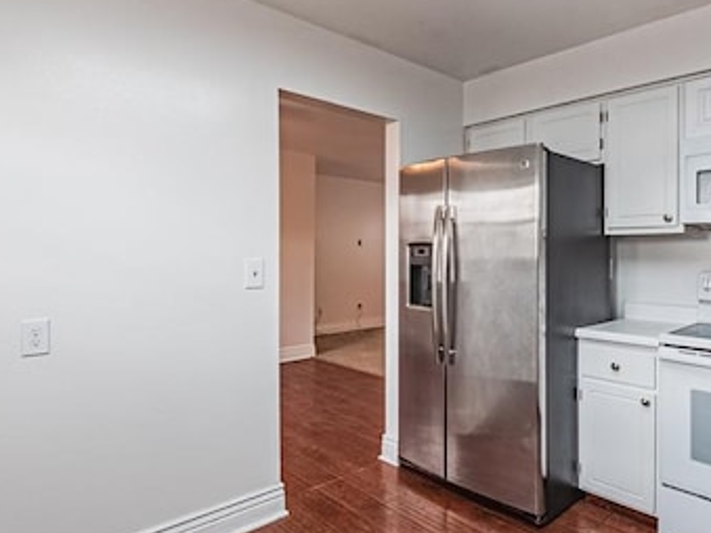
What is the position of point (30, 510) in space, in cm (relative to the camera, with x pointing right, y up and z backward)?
(-120, -91, -191)

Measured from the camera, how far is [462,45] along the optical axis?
9.59ft

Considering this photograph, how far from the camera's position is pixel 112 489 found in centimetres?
209

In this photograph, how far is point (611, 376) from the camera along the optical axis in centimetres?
249

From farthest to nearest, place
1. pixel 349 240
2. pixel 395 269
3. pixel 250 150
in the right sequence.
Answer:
pixel 349 240, pixel 395 269, pixel 250 150

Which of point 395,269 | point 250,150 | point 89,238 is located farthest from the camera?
point 395,269

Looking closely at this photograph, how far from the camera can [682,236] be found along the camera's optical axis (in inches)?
108

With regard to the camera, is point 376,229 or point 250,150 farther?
point 376,229

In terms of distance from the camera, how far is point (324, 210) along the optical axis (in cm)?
789

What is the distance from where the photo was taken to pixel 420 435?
2906 mm

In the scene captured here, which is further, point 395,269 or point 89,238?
point 395,269

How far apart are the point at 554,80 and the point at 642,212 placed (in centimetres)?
101

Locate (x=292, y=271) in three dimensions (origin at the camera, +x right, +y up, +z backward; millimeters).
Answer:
(-796, -70, -6565)

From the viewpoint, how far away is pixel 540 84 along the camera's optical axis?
3.13 m

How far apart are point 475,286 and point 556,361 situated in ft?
1.82

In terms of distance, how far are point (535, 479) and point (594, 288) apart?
112cm

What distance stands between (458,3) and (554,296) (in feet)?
5.01

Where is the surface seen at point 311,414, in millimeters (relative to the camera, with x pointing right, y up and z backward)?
(-352, -1234, -4189)

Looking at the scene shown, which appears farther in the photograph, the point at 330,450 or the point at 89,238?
the point at 330,450

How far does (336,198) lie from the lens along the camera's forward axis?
8.05 m

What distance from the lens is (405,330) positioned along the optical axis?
9.82 feet

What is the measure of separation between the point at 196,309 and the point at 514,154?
1.68 m

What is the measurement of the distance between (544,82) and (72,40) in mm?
2563
